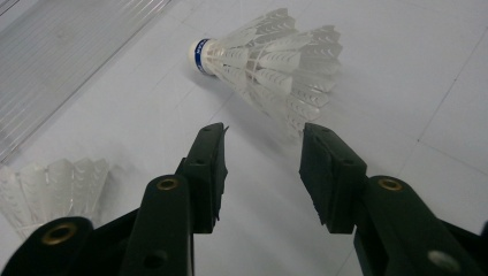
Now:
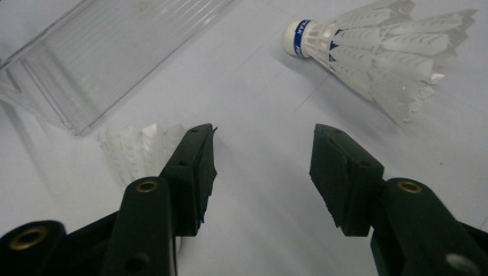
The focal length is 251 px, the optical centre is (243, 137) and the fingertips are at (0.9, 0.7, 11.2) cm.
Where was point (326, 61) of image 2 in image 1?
[227, 78]
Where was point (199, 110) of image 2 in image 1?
[114, 137]
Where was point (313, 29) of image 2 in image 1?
[211, 47]
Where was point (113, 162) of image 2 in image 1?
[6, 202]
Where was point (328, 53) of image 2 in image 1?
[227, 71]
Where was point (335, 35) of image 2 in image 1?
[227, 53]
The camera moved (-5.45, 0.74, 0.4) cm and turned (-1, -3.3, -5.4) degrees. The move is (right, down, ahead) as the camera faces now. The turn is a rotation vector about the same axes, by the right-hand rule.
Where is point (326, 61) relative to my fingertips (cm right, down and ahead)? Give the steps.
In image 1: (227, 78)
Lens distortion: small
Corrected for the turn = (227, 78) rotated by (1, 3.3, 5.4) degrees = (247, 73)
Disparity in x = 247 - 326 = -79 px
Pixels from centre = 247 - 243 = 4 px
Depth = (focal length · move right - pixels from centre · move ahead) / disparity = (251 · (-5.45) - 4 · 0.4) / (-79) = (-1367.95 - 1.6) / (-79) = -1369.55 / (-79) = 17.3 cm
Right of the camera = (x - centre x) · depth / focal length = (326 - 243) · 17.3 / 251 = 5.7 cm
Down from the camera = (y - centre y) · depth / focal length = (61 - 137) · 17.3 / 251 = -5.2 cm
Offset = (right, down, depth) - fingertips = (5.7, -5.2, 17.3) - (0.9, 0.7, 11.2) = (4.8, -5.9, 6.1) cm
Would closing now pinch that exact spot? no
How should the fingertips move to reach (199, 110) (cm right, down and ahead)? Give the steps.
In image 1: (114, 137)
Lens distortion: small
Corrected for the turn = (114, 137) rotated by (1, 3.3, 5.4) degrees = (132, 122)
Disparity in x = 132 - 199 = -67 px
Pixels from centre = 132 - 243 = -111 px
Depth = (focal length · move right - pixels from centre · move ahead) / disparity = (251 · (-5.45) - (-111) · 0.4) / (-67) = (-1367.95 - (-44.4)) / (-67) = -1323.55 / (-67) = 19.8 cm
Right of the camera = (x - centre x) · depth / focal length = (199 - 243) · 19.8 / 251 = -3.5 cm
Down from the camera = (y - centre y) · depth / focal length = (110 - 137) · 19.8 / 251 = -2.1 cm
Offset = (right, down, depth) - fingertips = (-3.5, -2.1, 19.8) - (0.9, 0.7, 11.2) = (-4.4, -2.8, 8.6) cm
Would closing now pinch that exact spot? no
